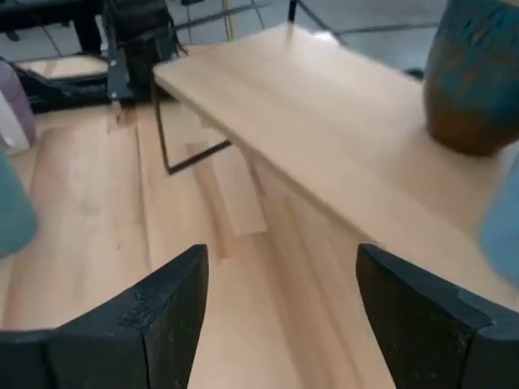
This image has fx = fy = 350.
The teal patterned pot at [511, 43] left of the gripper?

No

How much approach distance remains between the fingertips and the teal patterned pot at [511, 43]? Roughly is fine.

12 cm

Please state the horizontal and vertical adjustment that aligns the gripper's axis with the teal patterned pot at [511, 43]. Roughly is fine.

14 cm to the right, 7 cm up

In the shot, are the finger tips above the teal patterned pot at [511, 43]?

No

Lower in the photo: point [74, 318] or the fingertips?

Point [74, 318]

